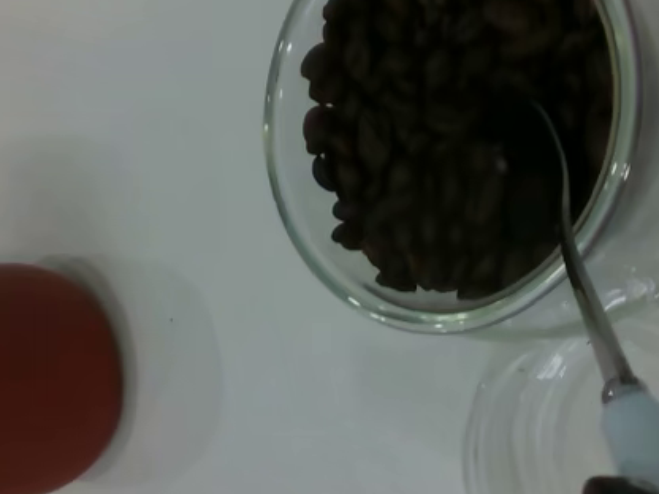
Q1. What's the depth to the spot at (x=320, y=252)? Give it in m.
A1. 0.223 m.

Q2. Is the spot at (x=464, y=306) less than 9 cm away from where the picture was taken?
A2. No.

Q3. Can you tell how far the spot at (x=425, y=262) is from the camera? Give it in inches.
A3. 8.1 in.

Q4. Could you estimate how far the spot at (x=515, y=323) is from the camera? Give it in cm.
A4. 27.2 cm.

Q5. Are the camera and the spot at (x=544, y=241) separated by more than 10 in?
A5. No.

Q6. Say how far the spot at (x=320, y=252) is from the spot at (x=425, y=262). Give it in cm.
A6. 2.8 cm.

